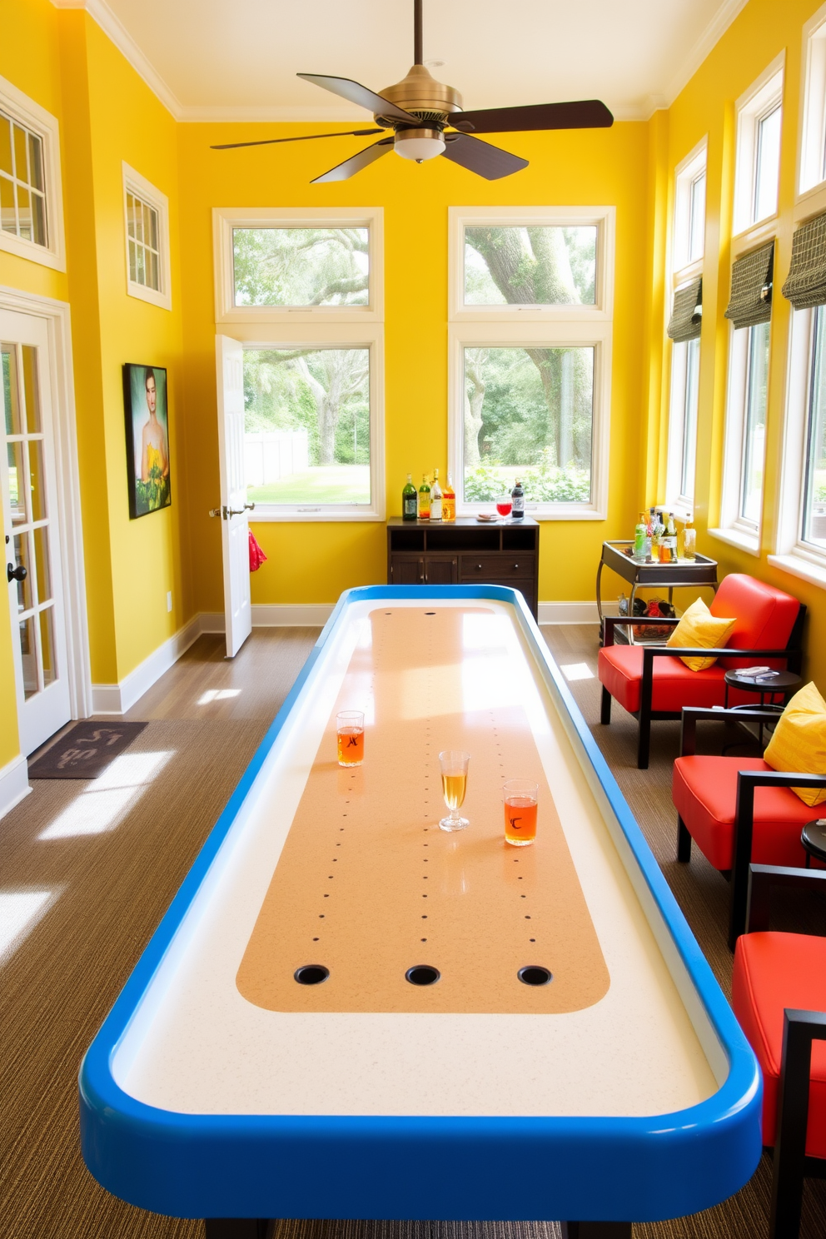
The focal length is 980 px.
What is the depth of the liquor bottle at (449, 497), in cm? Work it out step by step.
Edge pixels: (449, 478), (448, 522)
True size ≈ 31.7 cm
Size in pixels = sqrt((449 - 448)^2 + (522 - 478)^2) = 44 px
Depth = focal length * true size / size in pixels = 980 * 31.7 / 44 = 706.0 cm
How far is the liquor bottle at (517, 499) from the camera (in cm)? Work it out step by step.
Edge pixels: (517, 478), (517, 520)
True size ≈ 29.8 cm
Size in pixels = 520 - 478 = 42 px
Depth = focal length * true size / size in pixels = 980 * 29.8 / 42 = 695.3 cm
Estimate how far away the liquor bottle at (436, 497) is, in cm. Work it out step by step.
Edge pixels: (436, 468), (435, 519)
True size ≈ 37.5 cm
Size in pixels = sqrt((436 - 435)^2 + (519 - 468)^2) = 51 px
Depth = focal length * true size / size in pixels = 980 * 37.5 / 51 = 720.6 cm
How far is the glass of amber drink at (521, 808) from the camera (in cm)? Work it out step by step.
Edge pixels: (520, 779), (520, 846)
True size ≈ 13.0 cm
Size in pixels = 846 - 779 = 67 px
Depth = focal length * true size / size in pixels = 980 * 13.0 / 67 = 190.1 cm
